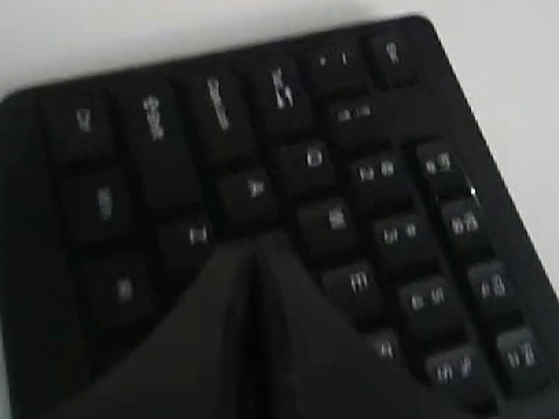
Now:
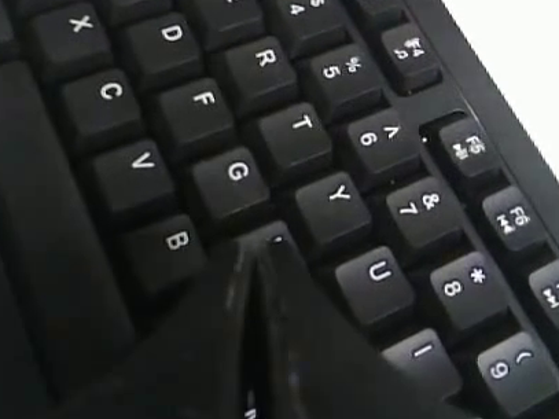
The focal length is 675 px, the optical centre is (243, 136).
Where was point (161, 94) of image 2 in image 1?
hidden
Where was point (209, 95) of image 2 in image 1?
hidden
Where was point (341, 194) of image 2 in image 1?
out of view
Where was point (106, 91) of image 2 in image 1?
hidden
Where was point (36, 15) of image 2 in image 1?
[177, 296]
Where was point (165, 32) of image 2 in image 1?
hidden
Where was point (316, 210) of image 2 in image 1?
out of view
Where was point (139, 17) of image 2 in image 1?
hidden
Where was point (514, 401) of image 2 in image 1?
out of view
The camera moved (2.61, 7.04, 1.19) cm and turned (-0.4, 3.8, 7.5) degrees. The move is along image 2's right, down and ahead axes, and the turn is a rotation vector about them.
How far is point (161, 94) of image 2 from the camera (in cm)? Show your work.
Same point in image 1: hidden, so can't triangulate
Depth by eye: about 15.5 cm
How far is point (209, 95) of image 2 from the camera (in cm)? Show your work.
Same point in image 1: hidden, so can't triangulate
Depth by eye: about 15.7 cm
